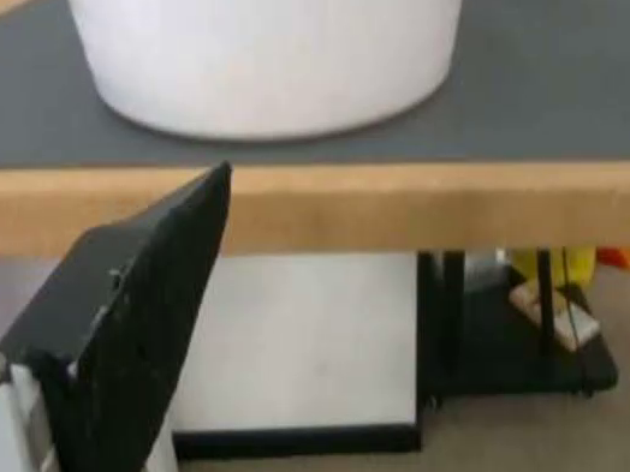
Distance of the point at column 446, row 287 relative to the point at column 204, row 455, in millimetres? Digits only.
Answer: 566
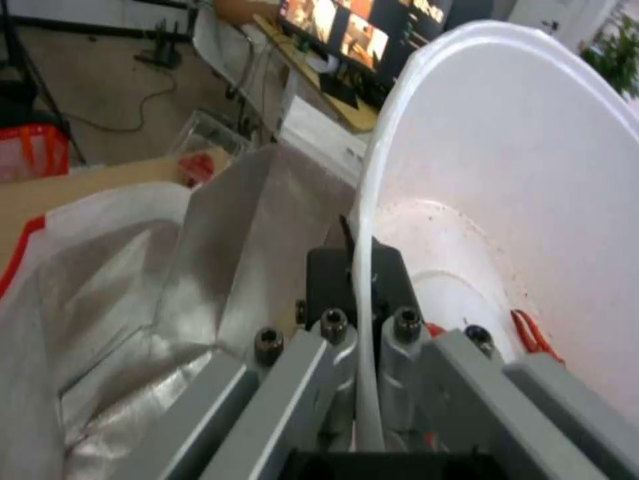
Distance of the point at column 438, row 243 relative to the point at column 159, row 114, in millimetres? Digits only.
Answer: 2070
